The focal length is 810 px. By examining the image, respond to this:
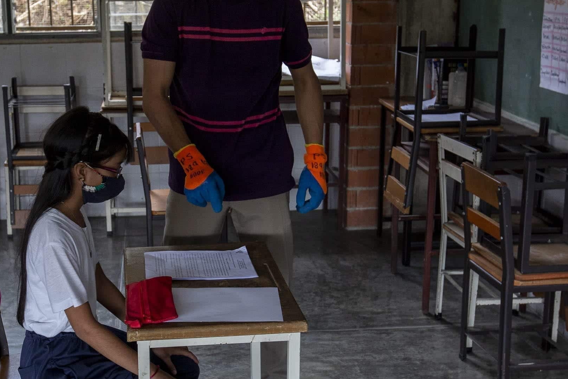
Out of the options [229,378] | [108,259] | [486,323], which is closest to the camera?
[229,378]

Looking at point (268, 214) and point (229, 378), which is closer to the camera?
point (268, 214)

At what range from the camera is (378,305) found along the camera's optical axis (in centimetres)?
366

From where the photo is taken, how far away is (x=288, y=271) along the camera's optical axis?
2465 mm

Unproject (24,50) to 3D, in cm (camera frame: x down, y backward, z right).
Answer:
(-84, -477, -156)

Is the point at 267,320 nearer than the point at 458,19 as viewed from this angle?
Yes

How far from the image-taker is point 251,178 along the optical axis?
2.32 meters

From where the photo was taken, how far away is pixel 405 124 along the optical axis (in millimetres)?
3761

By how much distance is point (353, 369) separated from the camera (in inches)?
120

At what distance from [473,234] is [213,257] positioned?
4.54ft

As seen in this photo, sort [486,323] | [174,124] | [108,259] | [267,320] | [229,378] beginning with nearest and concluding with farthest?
[267,320]
[174,124]
[229,378]
[486,323]
[108,259]

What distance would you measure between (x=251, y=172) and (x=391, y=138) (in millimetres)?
2476

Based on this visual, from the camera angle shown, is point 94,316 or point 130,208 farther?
point 130,208

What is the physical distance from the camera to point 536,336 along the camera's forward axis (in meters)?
3.35

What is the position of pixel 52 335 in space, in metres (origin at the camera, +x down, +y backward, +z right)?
(0.34, -1.87, -0.54)

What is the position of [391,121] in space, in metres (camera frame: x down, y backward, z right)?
(-0.39, -4.66, 0.62)

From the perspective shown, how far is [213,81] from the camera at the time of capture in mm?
2260

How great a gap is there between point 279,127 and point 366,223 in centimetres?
247

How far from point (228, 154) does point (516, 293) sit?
154 cm

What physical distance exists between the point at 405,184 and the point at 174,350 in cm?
254

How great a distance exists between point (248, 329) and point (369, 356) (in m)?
1.65

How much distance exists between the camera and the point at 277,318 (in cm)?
164

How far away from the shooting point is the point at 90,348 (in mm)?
1901
